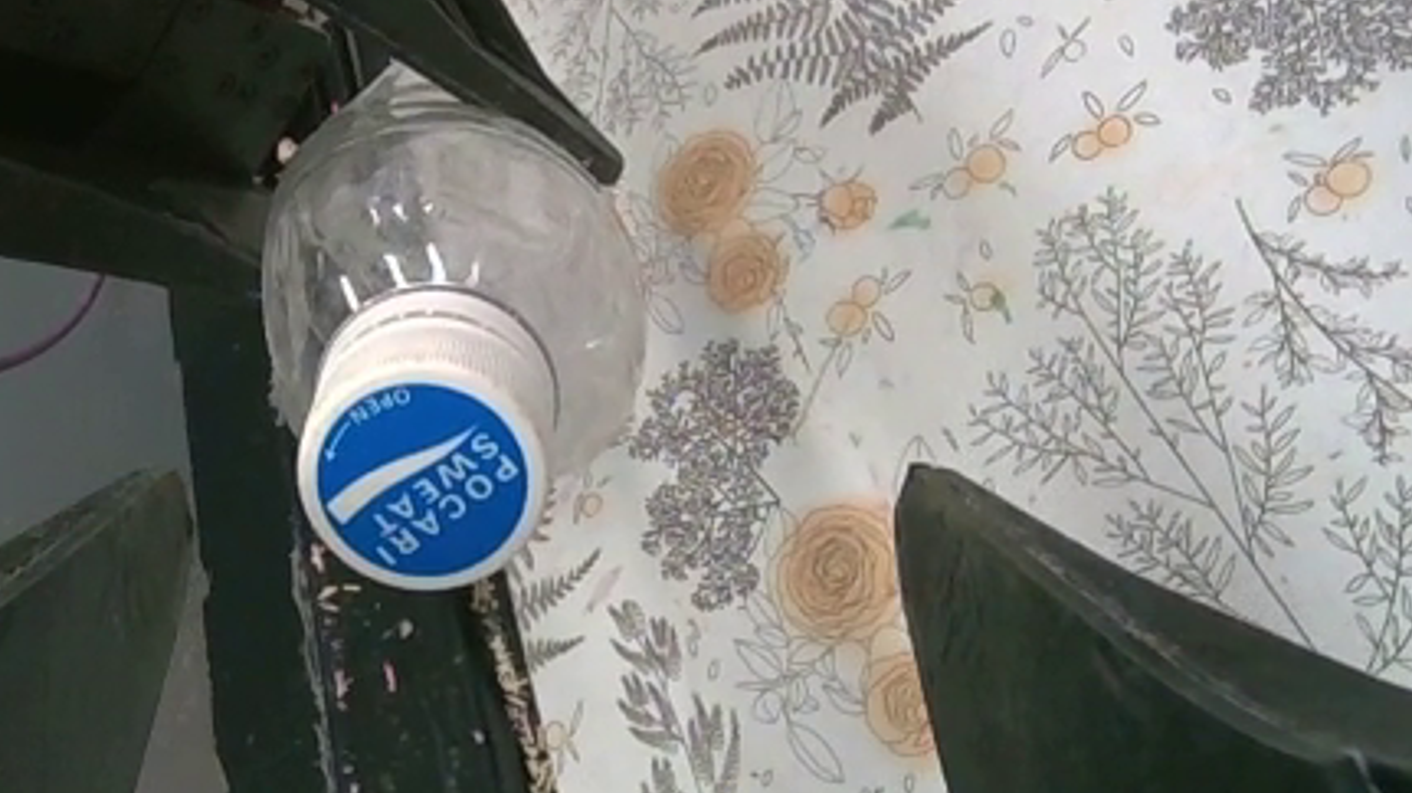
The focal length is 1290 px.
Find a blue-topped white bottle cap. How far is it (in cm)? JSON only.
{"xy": [427, 430], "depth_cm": 14.5}
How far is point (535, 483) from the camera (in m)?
0.146
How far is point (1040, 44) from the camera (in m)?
0.385
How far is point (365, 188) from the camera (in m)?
0.198
